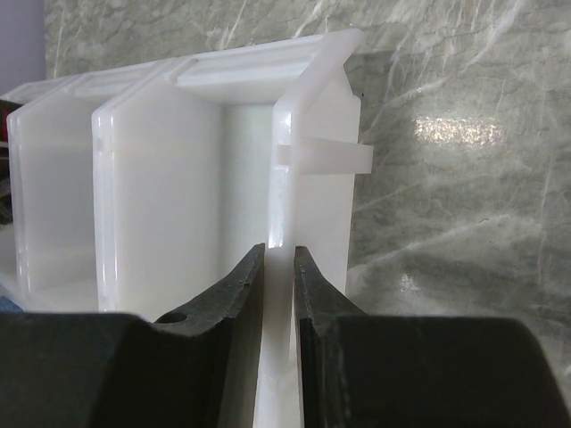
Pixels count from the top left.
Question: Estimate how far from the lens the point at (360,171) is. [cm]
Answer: 17.2 centimetres

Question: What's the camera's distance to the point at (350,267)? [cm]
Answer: 19.9 centimetres

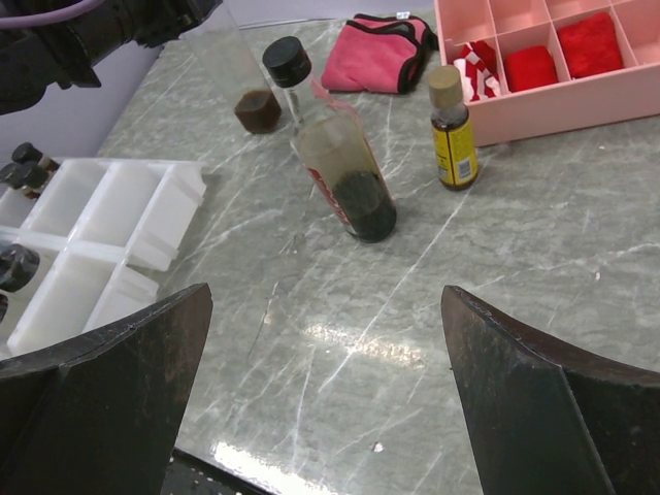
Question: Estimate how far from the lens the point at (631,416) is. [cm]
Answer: 5.2 centimetres

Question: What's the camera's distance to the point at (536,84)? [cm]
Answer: 44.2 centimetres

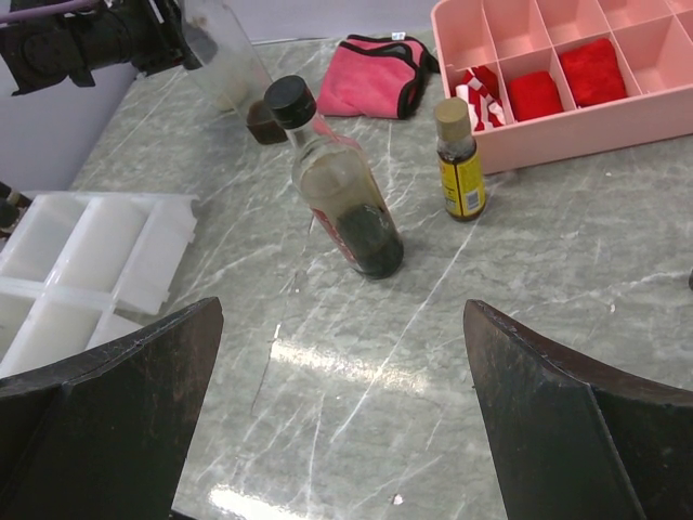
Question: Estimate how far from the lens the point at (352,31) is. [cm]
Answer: 70.4 centimetres

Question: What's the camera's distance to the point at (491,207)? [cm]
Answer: 47.9 centimetres

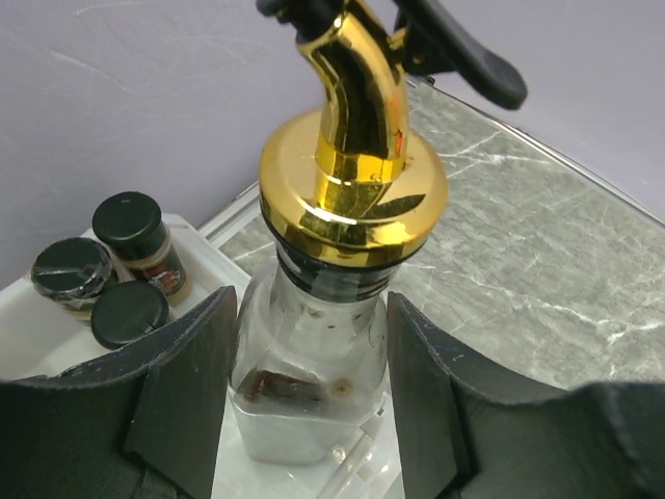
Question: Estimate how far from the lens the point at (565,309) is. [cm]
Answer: 37.4 centimetres

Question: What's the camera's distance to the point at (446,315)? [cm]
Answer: 35.9 centimetres

